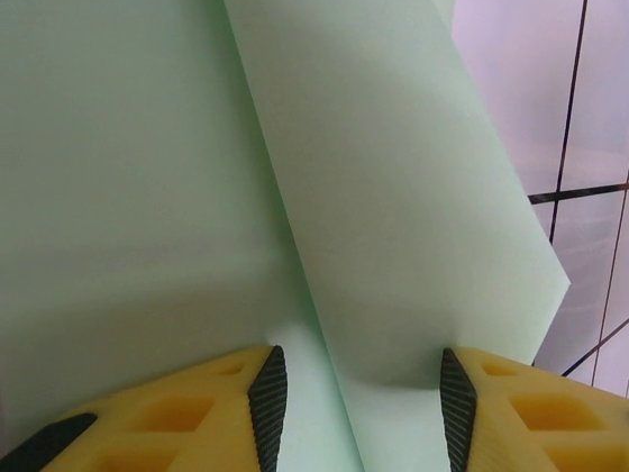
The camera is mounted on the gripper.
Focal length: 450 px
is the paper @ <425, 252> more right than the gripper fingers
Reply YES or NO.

YES

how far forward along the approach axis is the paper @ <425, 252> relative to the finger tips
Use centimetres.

1.6

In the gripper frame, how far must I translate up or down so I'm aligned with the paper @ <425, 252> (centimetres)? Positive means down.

-1.9

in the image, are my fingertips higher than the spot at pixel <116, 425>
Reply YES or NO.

YES

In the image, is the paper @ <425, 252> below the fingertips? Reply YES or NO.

NO

